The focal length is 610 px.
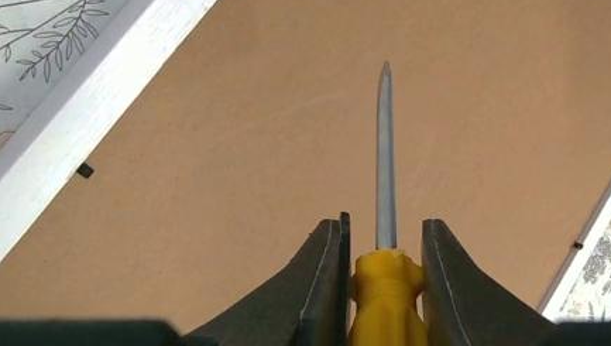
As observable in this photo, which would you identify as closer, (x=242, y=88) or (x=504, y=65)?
(x=242, y=88)

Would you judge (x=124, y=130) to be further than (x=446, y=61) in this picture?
No

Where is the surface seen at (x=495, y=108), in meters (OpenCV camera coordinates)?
(0.110, -0.038, 0.339)

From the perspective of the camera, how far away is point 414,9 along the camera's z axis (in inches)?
11.47

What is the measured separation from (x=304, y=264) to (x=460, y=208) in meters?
0.251

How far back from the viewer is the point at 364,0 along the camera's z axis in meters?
0.276

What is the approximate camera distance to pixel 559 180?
15.47 inches

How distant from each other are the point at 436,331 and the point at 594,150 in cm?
38.4

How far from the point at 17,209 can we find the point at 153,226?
4.7 cm

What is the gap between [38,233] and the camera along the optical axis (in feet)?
0.768

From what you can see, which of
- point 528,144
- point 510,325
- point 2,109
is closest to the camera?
point 510,325

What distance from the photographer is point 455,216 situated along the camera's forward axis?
0.343m

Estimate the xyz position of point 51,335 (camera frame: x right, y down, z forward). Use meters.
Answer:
(-0.014, 0.009, 0.037)

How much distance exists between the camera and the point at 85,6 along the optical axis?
0.239m

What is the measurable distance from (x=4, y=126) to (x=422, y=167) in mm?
190

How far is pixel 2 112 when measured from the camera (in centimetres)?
23.5

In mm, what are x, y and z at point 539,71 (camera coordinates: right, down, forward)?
(143, -62, 352)

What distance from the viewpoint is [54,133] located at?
235 millimetres

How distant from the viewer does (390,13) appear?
0.284 meters

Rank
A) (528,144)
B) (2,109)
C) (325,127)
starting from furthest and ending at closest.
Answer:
(528,144) → (325,127) → (2,109)

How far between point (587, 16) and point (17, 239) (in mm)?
337

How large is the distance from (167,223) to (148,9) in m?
0.084

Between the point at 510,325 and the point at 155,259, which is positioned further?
the point at 155,259
